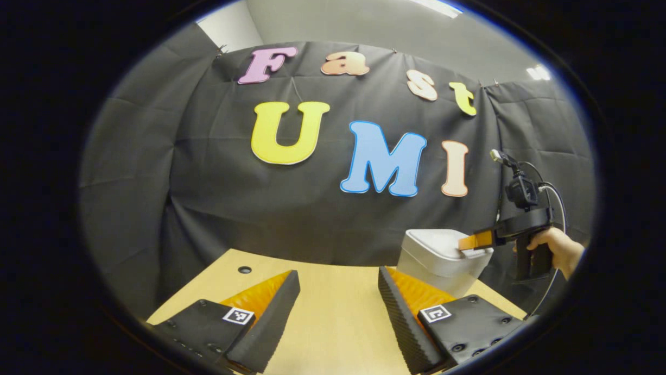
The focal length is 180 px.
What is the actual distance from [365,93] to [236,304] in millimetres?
737

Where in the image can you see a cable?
(562, 211)

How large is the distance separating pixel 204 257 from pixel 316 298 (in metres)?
0.687

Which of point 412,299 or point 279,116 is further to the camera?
point 279,116

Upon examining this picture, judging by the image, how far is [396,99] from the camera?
0.580 metres

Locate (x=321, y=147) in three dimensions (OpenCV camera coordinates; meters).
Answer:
(-0.044, -0.163, 0.611)

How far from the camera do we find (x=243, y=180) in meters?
0.624

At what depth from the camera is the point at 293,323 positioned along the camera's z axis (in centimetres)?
31.7

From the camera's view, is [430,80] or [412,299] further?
[430,80]

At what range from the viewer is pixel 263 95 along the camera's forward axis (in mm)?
585

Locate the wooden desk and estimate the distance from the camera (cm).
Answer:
(337, 299), 45.0 cm

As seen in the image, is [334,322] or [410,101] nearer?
[334,322]

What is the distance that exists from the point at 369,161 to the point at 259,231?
53.9 cm

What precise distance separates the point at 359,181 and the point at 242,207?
47.9 cm

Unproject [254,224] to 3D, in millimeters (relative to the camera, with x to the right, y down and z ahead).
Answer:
(-323, 170, 651)

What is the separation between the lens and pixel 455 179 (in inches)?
22.38

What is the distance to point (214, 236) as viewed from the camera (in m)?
0.662

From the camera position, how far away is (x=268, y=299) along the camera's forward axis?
0.080m

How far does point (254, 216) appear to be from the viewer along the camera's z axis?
2.117ft
